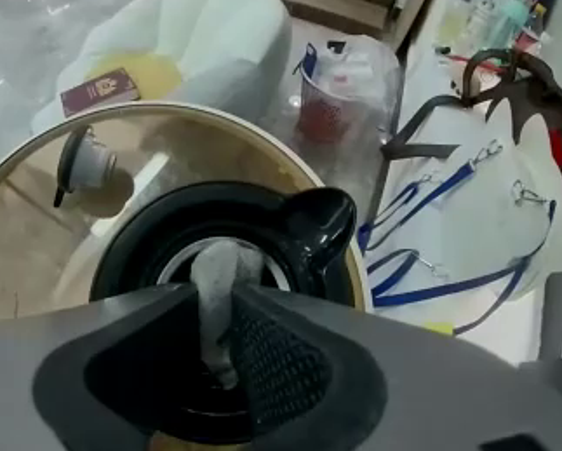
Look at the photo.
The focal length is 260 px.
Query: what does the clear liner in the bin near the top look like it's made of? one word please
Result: plastic
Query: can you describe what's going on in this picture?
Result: a gripper is holding something soft and pale over a glossy black container on a round table. around it there's a dark red booklet on a pale seat, a lined bin, and some blue straps lying on a white surface. the area looks fairly cluttered.
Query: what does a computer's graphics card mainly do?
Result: renders images for the display
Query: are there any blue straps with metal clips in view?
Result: yes, there are blue straps with metal clips on the right side.
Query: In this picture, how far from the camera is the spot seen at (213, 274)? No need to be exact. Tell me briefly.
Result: It's 110 millimetres away.
